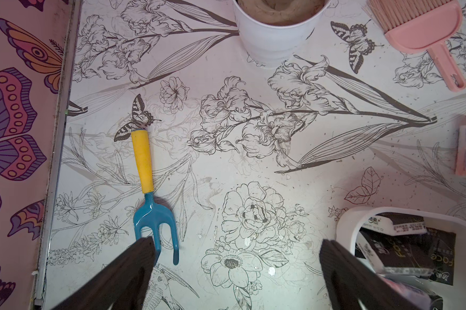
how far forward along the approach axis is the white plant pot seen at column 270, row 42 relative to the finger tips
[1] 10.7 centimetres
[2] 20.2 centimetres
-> 2
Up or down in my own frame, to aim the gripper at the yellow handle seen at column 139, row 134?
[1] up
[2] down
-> 2
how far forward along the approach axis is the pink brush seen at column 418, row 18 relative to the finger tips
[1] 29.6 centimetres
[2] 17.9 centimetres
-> 1
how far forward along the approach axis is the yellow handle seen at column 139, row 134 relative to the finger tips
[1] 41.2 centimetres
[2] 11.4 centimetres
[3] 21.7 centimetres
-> 3
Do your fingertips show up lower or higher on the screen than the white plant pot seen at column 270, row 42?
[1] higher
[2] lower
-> 2
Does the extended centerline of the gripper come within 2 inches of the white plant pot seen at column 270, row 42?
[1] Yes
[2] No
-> 2
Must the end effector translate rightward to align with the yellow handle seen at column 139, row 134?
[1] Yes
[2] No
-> 2
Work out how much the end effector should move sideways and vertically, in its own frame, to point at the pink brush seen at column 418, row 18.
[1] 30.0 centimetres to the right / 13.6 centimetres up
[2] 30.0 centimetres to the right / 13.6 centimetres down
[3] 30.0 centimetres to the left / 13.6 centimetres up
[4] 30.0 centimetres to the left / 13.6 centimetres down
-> 1
